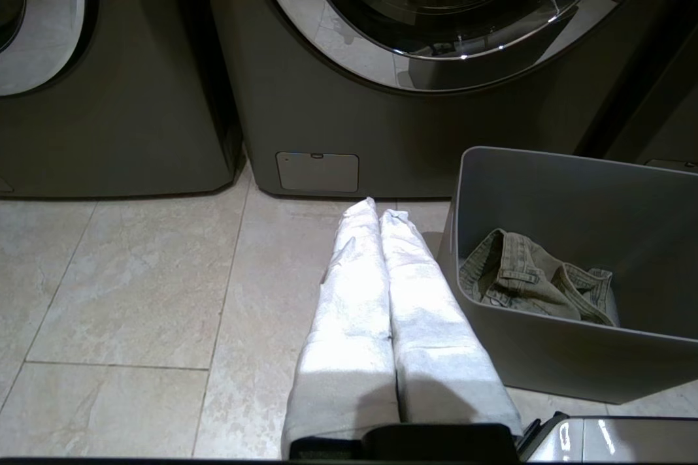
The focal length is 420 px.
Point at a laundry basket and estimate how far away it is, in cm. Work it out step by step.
Location: (644, 223)
Edges: (585, 398), (616, 162)
Span in the image = sqrt((616 - 585)^2 + (398 - 162)^2) = 238 px
Physical span: about 36.4 cm
Distance = focal length * physical span / span in the image = 420 * 36.4 / 238 = 64.2 cm
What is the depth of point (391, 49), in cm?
61.5
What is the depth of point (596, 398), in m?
0.673
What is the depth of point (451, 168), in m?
0.839
